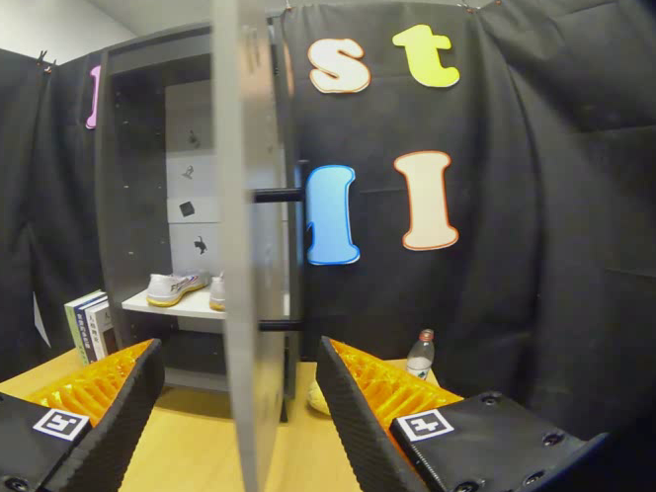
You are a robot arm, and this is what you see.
**Estimate depth: the point at 284,448. Answer in a sentence.**
The distance from the camera to the point at 284,448 is 519 millimetres.

**how far away is the point at 391,172 from the point at 403,205
Answer in a sentence.**
A straight line from the point at 403,205 to the point at 391,172 would be 108 millimetres long.

**distance from camera to the point at 187,262? Answer in a sentence.**
The z-distance from the camera to the point at 187,262 is 819 millimetres.

**How far from the camera would you say the point at 391,172 is? Answer in a sentence.**
The point at 391,172 has a depth from the camera of 880 millimetres.

